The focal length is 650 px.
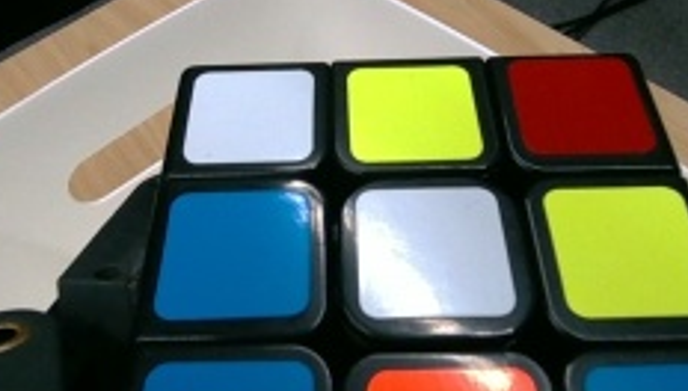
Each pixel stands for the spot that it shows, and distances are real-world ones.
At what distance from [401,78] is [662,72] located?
1.350 m

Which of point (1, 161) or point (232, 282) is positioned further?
point (1, 161)

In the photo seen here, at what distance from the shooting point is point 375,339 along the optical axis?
0.220ft

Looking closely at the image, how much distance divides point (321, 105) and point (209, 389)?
0.040m

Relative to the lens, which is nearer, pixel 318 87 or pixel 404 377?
pixel 404 377

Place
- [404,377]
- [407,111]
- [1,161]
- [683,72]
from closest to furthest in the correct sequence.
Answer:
[404,377] < [407,111] < [1,161] < [683,72]

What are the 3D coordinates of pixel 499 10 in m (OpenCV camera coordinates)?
(0.110, -0.131, 0.455)

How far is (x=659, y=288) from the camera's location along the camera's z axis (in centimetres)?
6.9

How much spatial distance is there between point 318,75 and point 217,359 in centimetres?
4.3

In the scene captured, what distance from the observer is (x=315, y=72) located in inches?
3.56

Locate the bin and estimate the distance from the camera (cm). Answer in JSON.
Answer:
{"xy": [13, 194], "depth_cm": 24.1}

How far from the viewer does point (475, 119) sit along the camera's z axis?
0.277 feet

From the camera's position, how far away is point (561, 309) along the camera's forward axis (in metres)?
0.068

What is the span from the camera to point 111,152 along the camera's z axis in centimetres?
41.4

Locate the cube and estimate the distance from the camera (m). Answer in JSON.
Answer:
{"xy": [428, 294], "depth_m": 0.069}

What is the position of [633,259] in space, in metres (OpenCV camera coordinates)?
(0.032, 0.007, 0.071)

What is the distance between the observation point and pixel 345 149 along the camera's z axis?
0.081m

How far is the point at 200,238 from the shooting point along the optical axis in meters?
0.074

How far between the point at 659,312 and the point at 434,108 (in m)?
0.037
